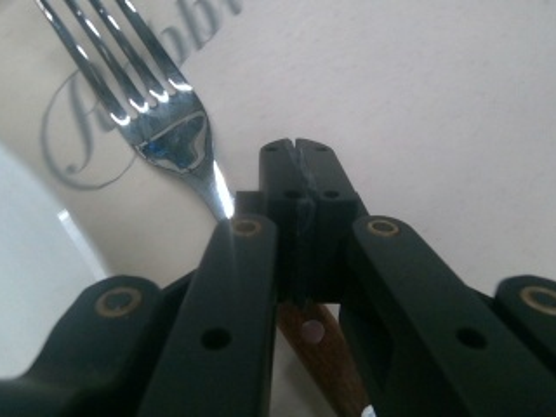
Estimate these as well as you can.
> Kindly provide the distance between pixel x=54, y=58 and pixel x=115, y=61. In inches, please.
0.7
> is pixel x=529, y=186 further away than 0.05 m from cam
yes
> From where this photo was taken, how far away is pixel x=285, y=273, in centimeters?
8.6
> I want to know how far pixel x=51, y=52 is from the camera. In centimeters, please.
10.9
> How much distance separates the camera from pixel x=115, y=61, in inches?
4.3
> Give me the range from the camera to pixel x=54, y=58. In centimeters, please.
10.9
